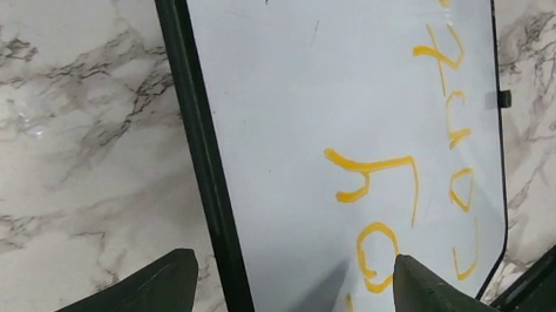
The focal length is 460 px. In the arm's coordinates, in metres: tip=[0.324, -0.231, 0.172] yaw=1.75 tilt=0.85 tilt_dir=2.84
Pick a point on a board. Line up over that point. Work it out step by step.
Board: pixel (331, 45)
Spot straight below the gripper: (289, 266)
Offset right in the picture ≈ 0.019 m
Offset up in the picture ≈ 0.072 m
Picture right, in the arm's axes = (cos(yaw), sin(yaw)) = (cos(1.75), sin(1.75)) = (-0.178, 0.984)
Picture up, in the arm's axes = (-sin(yaw), cos(yaw)) = (-0.984, -0.178)
Move = offset right × picture right + offset up × picture up = 0.019 × (-0.178, 0.984) + 0.072 × (-0.984, -0.178) = (-0.074, 0.006) m
Target = tip + move = (0.324, -0.231) + (-0.074, 0.006) = (0.250, -0.225) m
Distance to move = √((-0.074)² + 0.006²) = 0.074 m
Lined up before moving (within 0.02 m)? 0.074 ≥ 0.02, so no
